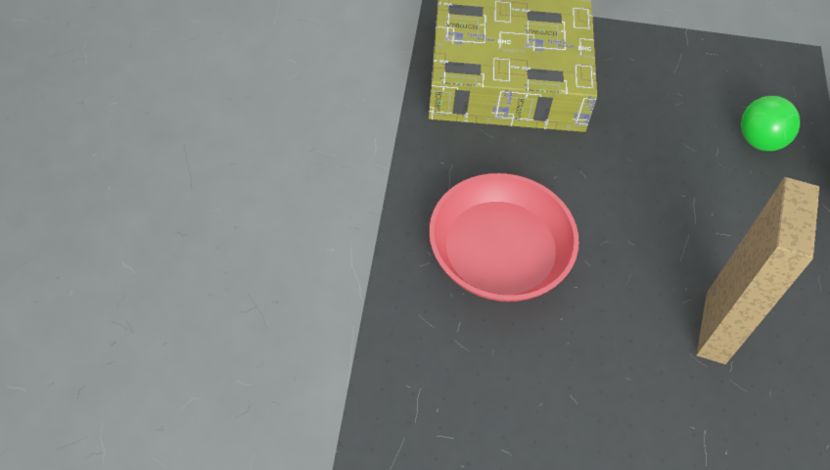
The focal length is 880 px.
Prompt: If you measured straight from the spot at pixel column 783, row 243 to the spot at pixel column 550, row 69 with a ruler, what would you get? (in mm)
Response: 257

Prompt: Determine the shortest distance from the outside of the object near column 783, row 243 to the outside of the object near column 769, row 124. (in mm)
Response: 136

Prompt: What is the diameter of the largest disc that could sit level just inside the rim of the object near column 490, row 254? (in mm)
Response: 99

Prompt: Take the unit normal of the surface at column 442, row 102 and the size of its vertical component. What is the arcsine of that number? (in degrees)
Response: 0

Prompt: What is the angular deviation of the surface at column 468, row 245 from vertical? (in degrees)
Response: 90

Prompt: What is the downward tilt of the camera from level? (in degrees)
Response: 57

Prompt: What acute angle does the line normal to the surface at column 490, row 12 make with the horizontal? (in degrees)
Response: 90

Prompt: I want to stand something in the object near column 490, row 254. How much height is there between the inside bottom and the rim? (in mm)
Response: 17

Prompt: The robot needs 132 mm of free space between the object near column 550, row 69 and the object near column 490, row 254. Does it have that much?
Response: No.

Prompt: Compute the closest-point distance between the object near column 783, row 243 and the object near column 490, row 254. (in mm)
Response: 97

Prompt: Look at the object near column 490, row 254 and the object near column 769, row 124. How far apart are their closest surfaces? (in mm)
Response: 169

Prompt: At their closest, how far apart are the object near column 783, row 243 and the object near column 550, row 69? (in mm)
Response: 162

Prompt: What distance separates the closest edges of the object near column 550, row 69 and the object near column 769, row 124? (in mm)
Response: 120

